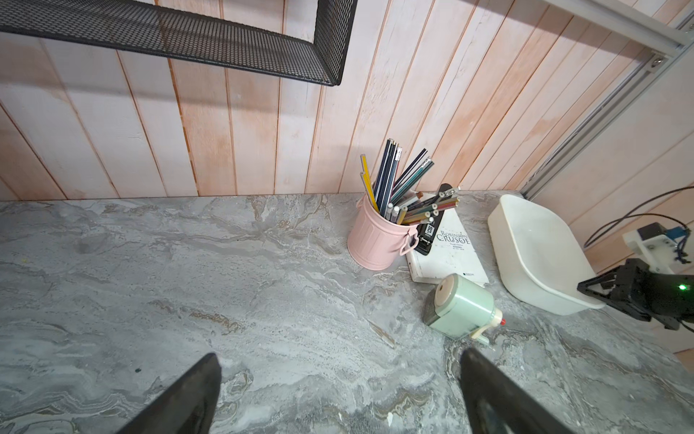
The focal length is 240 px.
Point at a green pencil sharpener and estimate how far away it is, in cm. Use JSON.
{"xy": [461, 312], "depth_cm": 32.0}
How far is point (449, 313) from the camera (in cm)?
33.0
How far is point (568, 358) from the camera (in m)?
0.404
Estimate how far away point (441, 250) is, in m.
0.459
